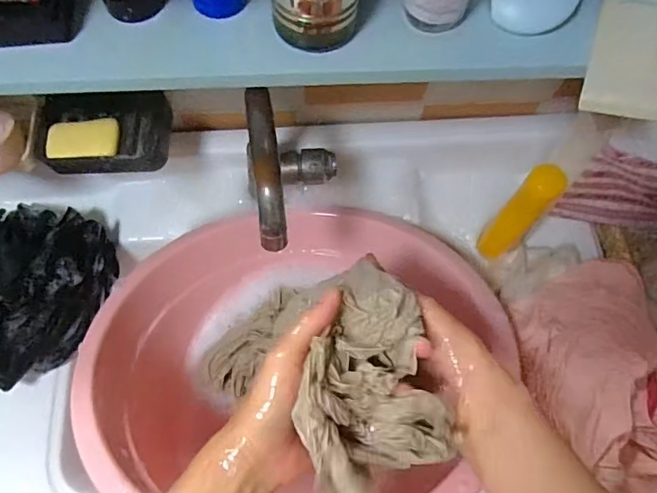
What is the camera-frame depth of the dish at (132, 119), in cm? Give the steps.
Opposite edges: (34, 136), (172, 130)
Real size across the line of sight ≈ 15.1 cm
Size in pixels = √((172 − 34)² + (136 − 130)²) = 138 px
Focal length ≈ 500 px
Distance from the camera = focal length × real size / size in pixels = 500 × 15.1 / 138 = 54.7 cm
